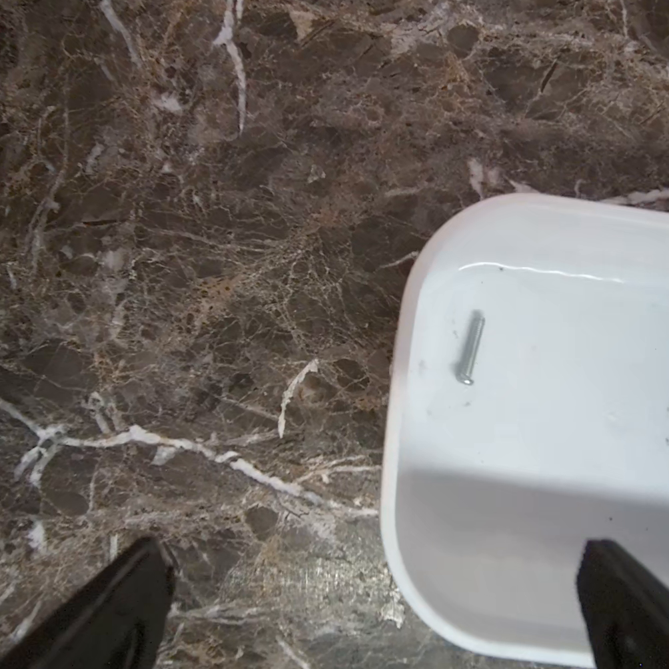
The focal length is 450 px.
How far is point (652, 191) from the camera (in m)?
0.239
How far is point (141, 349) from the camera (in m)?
0.230
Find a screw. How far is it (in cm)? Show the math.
Position in the image: (476, 322)
Edges: (463, 383), (477, 312)
Size in pixels = √((477 − 463)² + (383 − 312)²) = 72 px
True size ≈ 3.5 cm
Distance = focal length × true size / size in pixels = 450 × 3.5 / 72 = 21.9 cm
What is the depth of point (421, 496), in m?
0.231
